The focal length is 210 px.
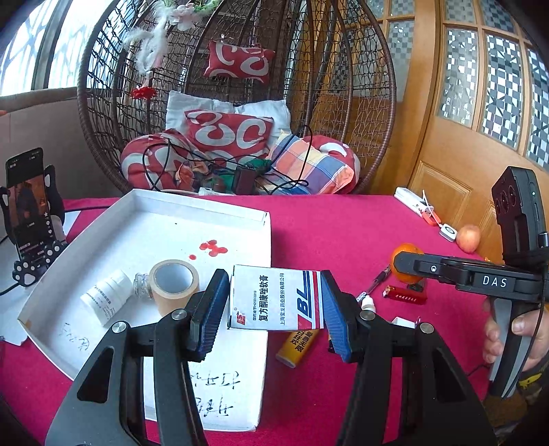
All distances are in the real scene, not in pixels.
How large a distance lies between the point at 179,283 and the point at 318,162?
0.54 m

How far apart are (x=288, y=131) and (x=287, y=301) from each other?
0.93 m

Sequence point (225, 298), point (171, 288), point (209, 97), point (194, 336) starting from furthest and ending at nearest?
point (209, 97) > point (171, 288) > point (225, 298) > point (194, 336)

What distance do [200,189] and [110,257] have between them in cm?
27.9

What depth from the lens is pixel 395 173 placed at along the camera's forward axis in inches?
28.12

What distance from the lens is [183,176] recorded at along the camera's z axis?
0.45m

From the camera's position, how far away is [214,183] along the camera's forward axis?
0.47 m

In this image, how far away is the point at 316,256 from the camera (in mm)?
333

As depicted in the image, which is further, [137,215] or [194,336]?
[137,215]

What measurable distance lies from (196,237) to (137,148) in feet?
0.94

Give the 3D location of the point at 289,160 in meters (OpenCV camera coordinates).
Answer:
(0.059, -0.222, 0.699)

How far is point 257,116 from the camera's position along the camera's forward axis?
87.1 centimetres

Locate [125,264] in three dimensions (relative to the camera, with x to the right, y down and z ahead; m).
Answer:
(-0.194, 0.053, 0.229)

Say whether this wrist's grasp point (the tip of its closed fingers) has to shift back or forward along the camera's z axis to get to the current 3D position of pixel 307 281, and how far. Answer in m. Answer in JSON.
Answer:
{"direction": "back", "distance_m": 0.019}

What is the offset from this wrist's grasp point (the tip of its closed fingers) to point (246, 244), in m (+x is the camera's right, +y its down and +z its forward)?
(-0.039, -0.005, 0.195)

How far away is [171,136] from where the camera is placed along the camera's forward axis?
1.842 ft

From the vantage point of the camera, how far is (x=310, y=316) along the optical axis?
0.10m

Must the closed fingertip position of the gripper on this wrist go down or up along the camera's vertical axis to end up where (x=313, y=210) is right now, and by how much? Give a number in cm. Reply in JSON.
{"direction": "up", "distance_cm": 6.8}

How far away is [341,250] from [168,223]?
30.4cm

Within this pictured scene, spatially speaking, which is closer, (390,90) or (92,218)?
(92,218)

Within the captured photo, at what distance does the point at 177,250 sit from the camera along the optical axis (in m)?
0.28

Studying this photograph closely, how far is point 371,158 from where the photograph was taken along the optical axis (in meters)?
0.65

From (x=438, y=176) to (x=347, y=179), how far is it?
0.39 meters

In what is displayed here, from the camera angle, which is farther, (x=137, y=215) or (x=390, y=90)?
(x=390, y=90)

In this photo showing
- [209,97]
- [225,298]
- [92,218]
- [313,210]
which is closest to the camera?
[225,298]

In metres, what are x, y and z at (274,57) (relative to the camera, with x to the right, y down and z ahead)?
(0.012, -0.797, 0.776)

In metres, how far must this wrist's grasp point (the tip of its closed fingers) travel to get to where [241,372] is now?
0.11
